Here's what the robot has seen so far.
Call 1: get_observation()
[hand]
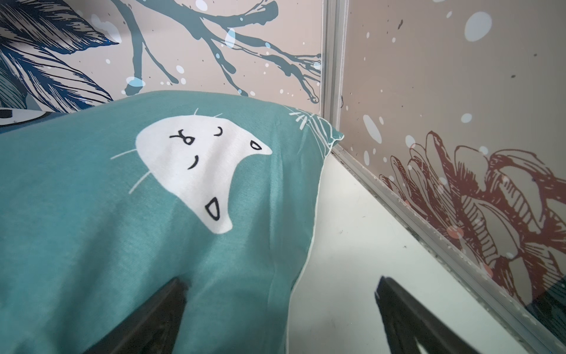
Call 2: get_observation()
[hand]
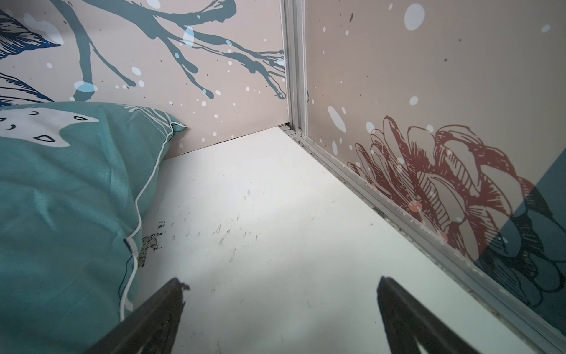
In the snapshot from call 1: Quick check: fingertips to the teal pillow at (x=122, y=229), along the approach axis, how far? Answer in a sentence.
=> The forward distance from the fingertips along the tool axis to the teal pillow at (x=122, y=229) is 8 millimetres.
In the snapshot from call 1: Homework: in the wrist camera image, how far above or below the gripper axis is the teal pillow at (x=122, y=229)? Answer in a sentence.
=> In the wrist view, the vertical jog that puts the tool tip in line with the teal pillow at (x=122, y=229) is 26 millimetres up.
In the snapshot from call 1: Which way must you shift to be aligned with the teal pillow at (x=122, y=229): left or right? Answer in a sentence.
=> The lateral correction needed for the teal pillow at (x=122, y=229) is to the left.
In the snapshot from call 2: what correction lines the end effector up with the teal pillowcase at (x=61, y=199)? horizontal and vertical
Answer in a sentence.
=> Centering the claw on the teal pillowcase at (x=61, y=199) means moving it 162 millimetres left and 8 millimetres up.
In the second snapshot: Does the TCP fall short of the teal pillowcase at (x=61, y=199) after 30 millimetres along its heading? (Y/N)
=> Y
